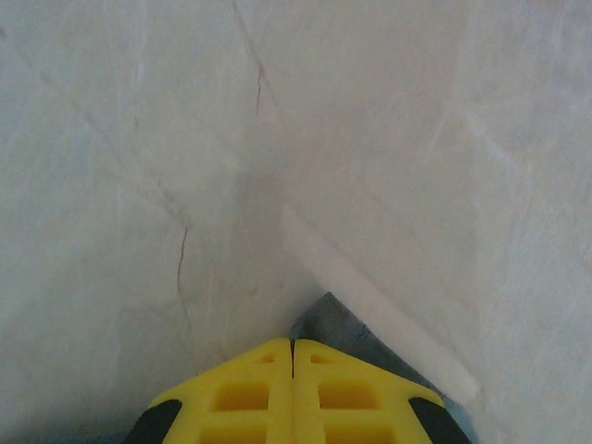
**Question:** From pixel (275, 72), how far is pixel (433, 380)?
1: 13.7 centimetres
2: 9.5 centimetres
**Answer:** 2: 9.5 centimetres

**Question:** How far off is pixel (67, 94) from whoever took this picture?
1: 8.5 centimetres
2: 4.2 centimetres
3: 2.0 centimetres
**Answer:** 1: 8.5 centimetres

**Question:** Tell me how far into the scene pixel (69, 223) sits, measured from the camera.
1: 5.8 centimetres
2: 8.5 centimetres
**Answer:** 2: 8.5 centimetres

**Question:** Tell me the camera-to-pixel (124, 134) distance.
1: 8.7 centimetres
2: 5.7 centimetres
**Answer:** 1: 8.7 centimetres

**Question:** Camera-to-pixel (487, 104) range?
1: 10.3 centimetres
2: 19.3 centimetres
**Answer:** 1: 10.3 centimetres

